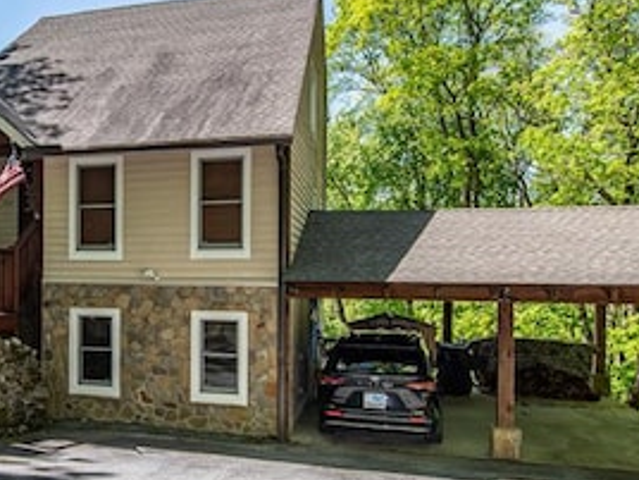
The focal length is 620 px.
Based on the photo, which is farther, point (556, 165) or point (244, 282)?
point (556, 165)

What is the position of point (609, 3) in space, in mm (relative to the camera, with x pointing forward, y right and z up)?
(19325, 7326, 6286)

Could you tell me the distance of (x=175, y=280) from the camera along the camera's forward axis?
11.3 metres

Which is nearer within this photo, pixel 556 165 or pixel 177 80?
pixel 177 80

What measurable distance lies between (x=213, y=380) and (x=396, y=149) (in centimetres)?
1700

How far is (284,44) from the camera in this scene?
43.6 ft

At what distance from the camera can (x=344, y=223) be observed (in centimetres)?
1362

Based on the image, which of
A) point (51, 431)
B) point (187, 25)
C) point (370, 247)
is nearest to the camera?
point (51, 431)

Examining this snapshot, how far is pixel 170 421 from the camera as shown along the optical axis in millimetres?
11123

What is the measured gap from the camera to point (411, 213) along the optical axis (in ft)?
46.0

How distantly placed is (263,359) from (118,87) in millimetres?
6488

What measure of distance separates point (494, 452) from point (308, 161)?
279 inches

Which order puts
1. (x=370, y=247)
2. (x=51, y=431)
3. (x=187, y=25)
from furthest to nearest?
(x=187, y=25), (x=370, y=247), (x=51, y=431)

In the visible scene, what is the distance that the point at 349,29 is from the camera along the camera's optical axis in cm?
2419

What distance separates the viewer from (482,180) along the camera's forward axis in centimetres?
2532

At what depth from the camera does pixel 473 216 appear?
1359cm

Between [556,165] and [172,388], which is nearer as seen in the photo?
[172,388]

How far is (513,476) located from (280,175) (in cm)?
588

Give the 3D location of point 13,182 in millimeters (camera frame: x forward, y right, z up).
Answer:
(10366, -5551, 1059)

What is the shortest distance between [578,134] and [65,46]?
15.0 m

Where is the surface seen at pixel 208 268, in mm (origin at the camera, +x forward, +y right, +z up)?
(11271, -2101, -525)

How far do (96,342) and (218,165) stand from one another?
4.19 metres

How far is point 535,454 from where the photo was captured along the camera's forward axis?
11.4m
